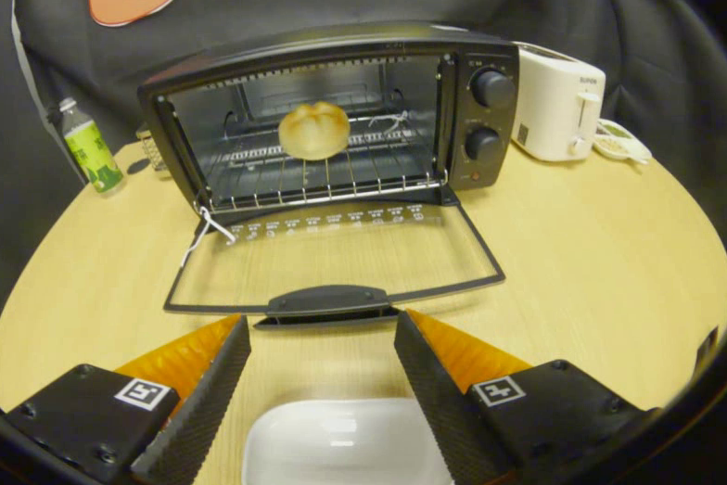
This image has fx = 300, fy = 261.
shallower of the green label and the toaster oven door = the toaster oven door
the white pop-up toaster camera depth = 0.27 m
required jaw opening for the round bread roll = 0.07 m
